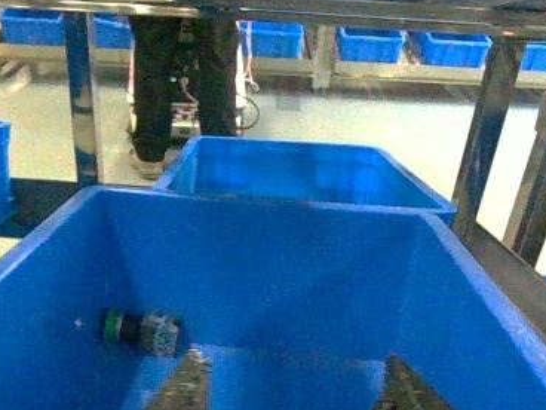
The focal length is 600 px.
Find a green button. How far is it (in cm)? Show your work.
Position in the image: (140, 333)
Endpoints: (101, 328), (179, 337)
Span in the image = sqrt((179 - 101)**2 + (337 - 328)**2) = 79 px
Physical span ~ 8.3 cm
Depth = focal length * physical span / span in the image = 600 * 8.3 / 79 = 63.0 cm
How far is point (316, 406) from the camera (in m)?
0.565
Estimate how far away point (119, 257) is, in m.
0.624
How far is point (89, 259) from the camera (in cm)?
57.4
